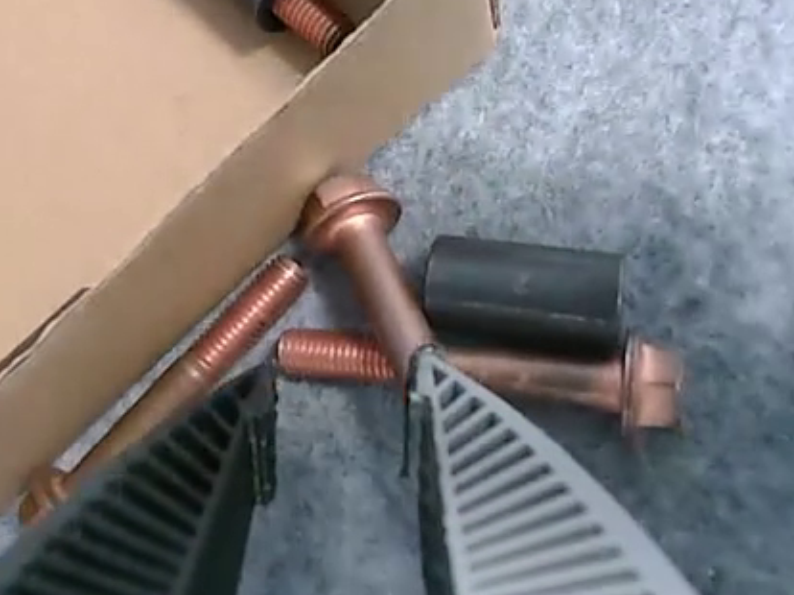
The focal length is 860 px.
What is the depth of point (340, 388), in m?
0.173
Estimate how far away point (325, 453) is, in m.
0.171
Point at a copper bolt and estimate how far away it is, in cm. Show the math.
Pixel: (280, 283)
Opposite edges: (25, 523), (303, 270)
Size in pixels = √((303 - 25)² + (523 - 270)²) = 376 px
True size ≈ 7.5 cm
Depth = focal length × true size / size in pixels = 860 × 7.5 / 376 = 17.2 cm
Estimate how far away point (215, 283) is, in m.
0.171
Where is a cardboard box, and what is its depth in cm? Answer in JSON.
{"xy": [4, 219], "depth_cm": 19.8}
